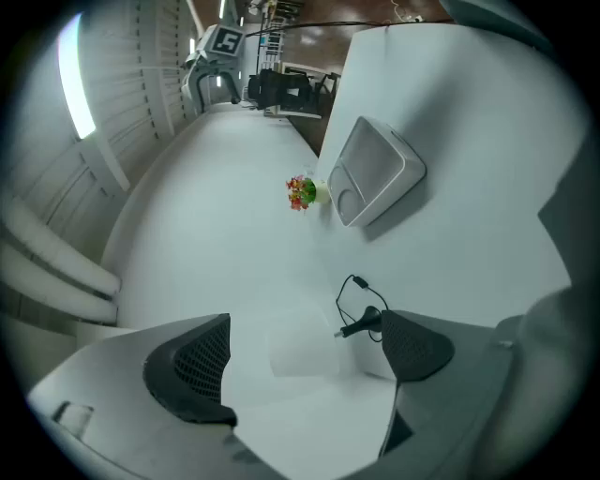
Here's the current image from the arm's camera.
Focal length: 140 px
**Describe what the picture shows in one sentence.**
A wide-angle view from a gripper shows a white table with a pale tray, a small pot of red and green flowers, and a black object with a cable near the gripper's right finger.

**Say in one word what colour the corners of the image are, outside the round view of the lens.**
Black

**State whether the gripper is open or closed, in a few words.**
The gripper is open.

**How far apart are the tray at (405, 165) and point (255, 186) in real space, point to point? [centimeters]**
approx. 145.9 cm

